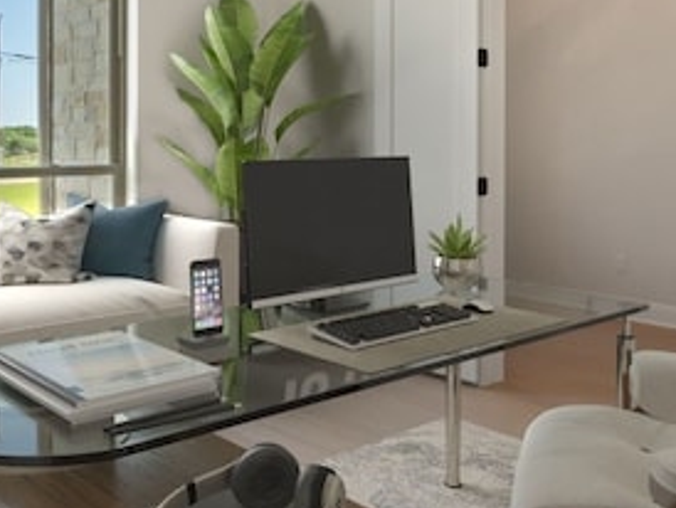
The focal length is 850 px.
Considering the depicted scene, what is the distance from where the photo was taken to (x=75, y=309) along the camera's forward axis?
3.40 m

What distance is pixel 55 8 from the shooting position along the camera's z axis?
4.28m

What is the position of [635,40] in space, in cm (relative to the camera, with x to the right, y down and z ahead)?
(184, -134, 535)

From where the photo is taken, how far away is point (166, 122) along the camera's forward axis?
15.3 feet

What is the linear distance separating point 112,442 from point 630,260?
4668 mm

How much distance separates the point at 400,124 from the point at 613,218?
1.97 m

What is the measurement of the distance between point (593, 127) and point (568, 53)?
521mm

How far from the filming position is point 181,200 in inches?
190

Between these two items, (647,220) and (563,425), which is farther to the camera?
(647,220)

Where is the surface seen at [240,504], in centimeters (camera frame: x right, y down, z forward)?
(-16, 40, 143)

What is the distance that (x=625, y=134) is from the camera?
551 centimetres

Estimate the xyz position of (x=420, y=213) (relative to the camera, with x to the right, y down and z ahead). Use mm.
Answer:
(402, -215, 4300)

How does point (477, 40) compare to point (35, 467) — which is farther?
point (477, 40)

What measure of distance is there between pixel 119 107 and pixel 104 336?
2.86 metres

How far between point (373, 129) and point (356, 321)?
2424 millimetres

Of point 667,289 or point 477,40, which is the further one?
point 667,289

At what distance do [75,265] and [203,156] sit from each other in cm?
128

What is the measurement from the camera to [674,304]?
541 cm

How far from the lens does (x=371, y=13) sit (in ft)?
14.7

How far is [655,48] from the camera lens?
5.28 metres

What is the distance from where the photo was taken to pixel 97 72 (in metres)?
4.49

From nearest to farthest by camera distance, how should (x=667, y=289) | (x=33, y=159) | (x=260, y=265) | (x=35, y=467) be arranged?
(x=35, y=467)
(x=260, y=265)
(x=33, y=159)
(x=667, y=289)

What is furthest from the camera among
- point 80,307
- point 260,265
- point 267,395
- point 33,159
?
point 33,159
